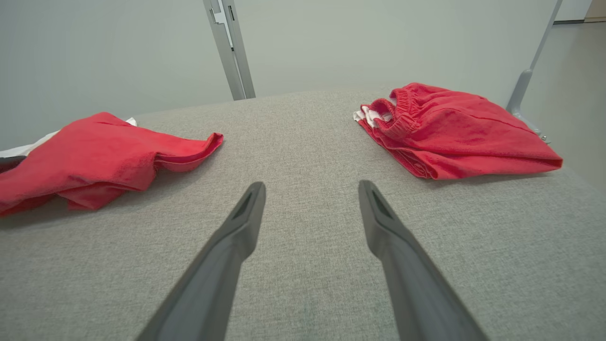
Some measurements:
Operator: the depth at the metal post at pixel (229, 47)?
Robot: 68 centimetres.
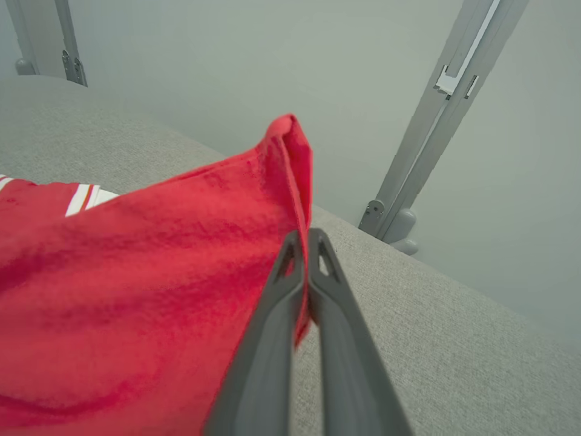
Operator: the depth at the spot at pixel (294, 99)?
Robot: 60 centimetres.
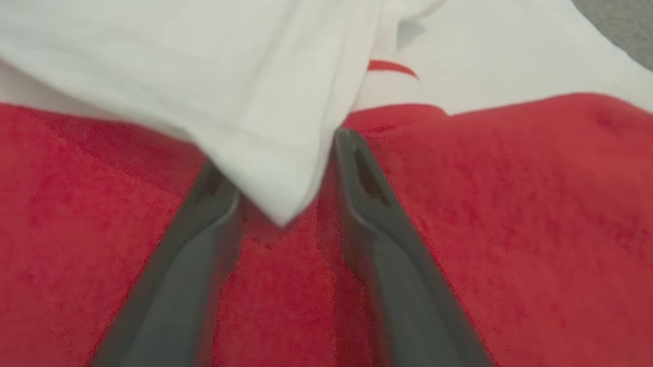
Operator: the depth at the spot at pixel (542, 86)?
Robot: 16 centimetres.
